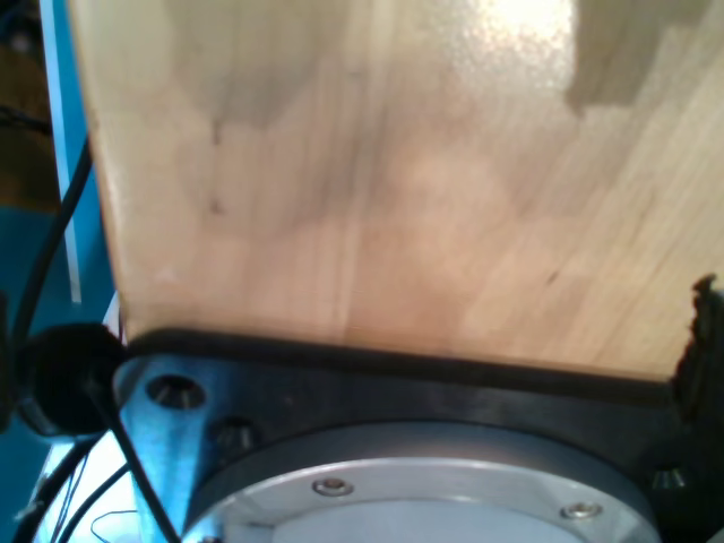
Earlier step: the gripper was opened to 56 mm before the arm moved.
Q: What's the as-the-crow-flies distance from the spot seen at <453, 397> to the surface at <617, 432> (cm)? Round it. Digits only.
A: 4
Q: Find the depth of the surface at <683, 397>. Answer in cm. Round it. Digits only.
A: 13
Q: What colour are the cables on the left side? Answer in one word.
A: Black
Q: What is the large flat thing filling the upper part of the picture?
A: A wooden surface
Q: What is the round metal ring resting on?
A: The round metal ring is on a dark mounting plate.
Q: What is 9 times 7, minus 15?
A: 48
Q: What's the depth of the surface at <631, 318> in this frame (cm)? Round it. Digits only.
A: 13
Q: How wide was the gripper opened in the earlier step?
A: The gripper was opened to 56 mm.
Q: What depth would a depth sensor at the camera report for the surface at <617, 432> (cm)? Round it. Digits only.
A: 15
